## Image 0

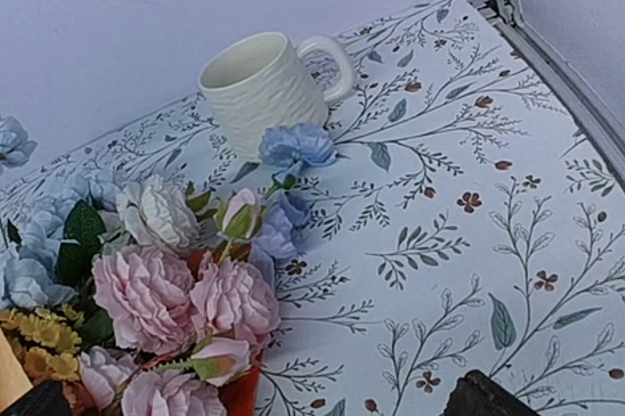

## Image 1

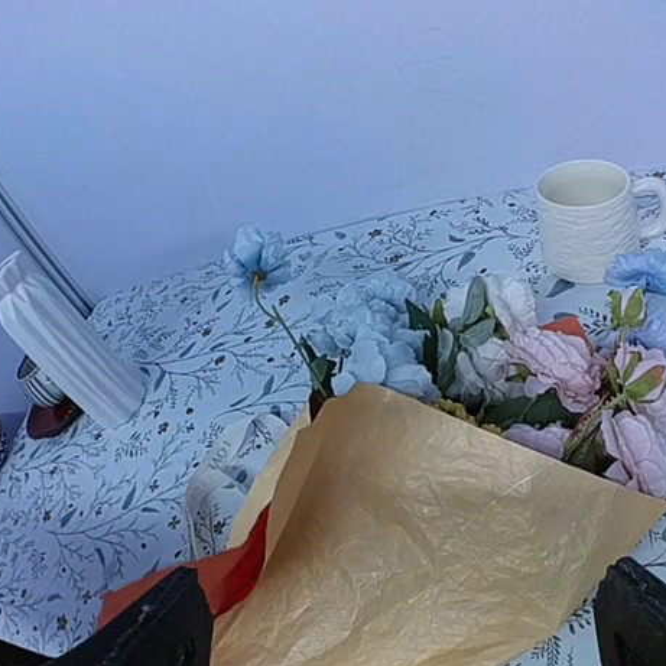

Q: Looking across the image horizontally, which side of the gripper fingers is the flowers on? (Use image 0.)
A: left
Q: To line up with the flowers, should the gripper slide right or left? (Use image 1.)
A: right
